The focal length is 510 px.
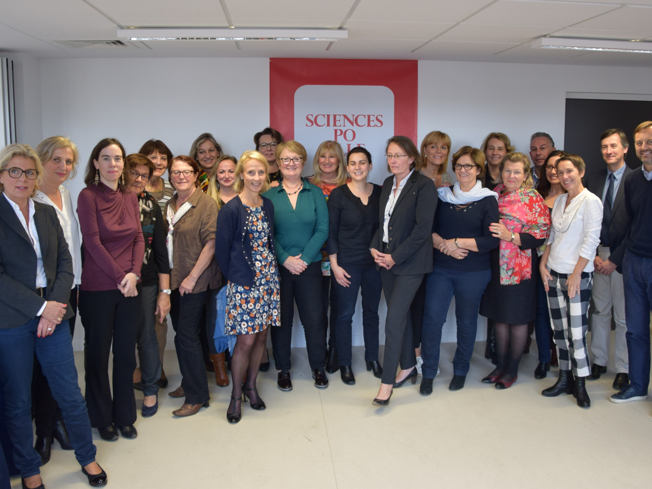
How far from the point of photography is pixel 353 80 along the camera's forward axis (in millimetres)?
4859

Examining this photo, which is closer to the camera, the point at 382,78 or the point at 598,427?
the point at 598,427

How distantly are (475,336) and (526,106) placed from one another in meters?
2.61

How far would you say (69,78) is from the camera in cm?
470

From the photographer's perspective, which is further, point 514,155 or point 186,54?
point 186,54

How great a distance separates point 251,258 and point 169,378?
1539 mm

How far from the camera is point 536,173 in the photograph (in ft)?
15.6

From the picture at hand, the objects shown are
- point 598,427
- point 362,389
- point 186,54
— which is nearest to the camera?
point 598,427

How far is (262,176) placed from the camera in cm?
332

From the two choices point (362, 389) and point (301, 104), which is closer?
point (362, 389)

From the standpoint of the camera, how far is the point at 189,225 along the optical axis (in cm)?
345

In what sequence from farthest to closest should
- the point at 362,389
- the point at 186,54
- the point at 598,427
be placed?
the point at 186,54
the point at 362,389
the point at 598,427

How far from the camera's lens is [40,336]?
2534 millimetres

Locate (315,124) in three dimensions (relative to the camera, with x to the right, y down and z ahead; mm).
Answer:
(-101, -1155, 4870)

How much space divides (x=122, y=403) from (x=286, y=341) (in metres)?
1.20

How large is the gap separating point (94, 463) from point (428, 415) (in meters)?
2.06

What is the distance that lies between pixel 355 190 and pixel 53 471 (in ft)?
8.47

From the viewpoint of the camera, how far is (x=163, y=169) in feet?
13.7

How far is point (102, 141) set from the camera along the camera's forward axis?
3007 millimetres

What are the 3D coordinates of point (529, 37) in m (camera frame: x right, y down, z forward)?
(1.60, -1.63, 3.96)

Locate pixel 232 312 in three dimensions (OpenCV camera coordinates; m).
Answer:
(-0.60, 0.44, 3.26)

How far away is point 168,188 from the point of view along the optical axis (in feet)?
13.2

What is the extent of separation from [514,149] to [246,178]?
2708 mm
